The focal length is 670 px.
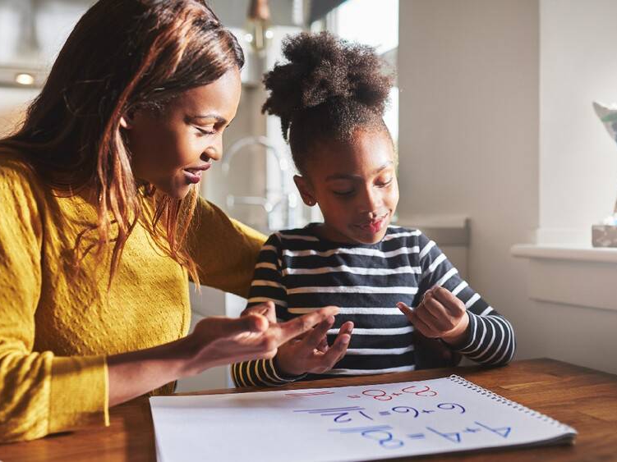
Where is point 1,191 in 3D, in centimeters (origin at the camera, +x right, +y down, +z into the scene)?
(-34, -4, 73)

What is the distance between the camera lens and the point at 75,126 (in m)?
0.80

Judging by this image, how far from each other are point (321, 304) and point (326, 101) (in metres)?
0.31

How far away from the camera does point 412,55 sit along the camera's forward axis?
5.48ft

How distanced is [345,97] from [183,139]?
31 centimetres

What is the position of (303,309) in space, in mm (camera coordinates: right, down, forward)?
(-8, 120, 1022)

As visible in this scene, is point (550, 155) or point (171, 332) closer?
point (171, 332)

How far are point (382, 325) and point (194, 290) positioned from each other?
736mm

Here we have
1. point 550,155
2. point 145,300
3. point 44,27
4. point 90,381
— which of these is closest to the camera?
point 90,381

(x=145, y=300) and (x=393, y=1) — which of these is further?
(x=393, y=1)

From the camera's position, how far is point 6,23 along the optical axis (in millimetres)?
2803

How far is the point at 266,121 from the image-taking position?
3067 millimetres

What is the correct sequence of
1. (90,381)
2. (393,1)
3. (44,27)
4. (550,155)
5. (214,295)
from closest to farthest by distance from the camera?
1. (90,381)
2. (550,155)
3. (214,295)
4. (393,1)
5. (44,27)

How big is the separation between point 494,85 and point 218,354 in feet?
3.14

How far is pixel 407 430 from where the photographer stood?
2.15 ft

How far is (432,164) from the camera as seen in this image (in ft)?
5.22

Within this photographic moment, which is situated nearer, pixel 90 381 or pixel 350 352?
pixel 90 381

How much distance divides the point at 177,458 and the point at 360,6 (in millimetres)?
2372

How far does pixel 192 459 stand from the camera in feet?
1.91

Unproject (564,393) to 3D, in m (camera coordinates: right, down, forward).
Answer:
(0.32, 0.20, 0.84)

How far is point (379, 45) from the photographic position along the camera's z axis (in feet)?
3.95

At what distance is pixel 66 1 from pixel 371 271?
7.89 feet

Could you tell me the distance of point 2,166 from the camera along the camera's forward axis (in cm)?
76
